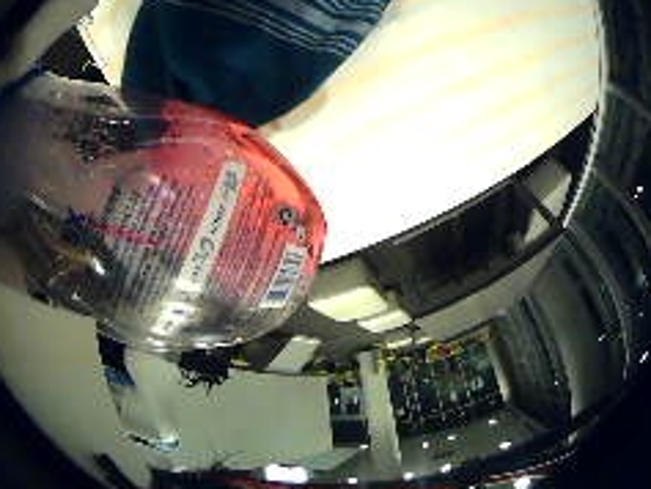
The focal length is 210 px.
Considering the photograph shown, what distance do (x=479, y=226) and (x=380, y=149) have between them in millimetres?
1692

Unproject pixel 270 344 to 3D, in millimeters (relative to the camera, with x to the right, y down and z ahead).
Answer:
(-905, 1773, 3502)

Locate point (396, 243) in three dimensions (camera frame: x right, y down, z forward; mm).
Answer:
(482, 7, 1389)

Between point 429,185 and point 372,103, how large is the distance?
182 mm

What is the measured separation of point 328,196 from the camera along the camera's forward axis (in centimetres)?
31.0

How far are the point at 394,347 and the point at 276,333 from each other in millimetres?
2476

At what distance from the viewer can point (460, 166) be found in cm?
29.1

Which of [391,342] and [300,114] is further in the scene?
[391,342]

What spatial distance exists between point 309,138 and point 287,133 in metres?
0.029

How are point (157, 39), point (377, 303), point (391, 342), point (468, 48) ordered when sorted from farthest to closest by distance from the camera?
point (391, 342) → point (377, 303) → point (468, 48) → point (157, 39)

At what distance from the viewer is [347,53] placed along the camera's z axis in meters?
0.127

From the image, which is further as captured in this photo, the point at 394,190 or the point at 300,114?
the point at 394,190

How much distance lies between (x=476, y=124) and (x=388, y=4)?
22.4 cm

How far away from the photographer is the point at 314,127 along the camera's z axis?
219 mm

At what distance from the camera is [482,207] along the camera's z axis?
1286mm

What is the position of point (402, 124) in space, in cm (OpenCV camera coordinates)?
(10.3, -14.8, 22.6)

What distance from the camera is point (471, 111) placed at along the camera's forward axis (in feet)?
0.701

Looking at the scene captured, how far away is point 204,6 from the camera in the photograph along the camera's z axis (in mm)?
72

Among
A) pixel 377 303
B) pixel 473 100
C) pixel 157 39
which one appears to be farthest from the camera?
pixel 377 303

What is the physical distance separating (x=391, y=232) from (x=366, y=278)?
45.26 inches

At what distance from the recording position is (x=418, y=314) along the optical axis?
97.7 centimetres

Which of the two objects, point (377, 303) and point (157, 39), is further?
point (377, 303)

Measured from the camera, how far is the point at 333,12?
10.2 centimetres
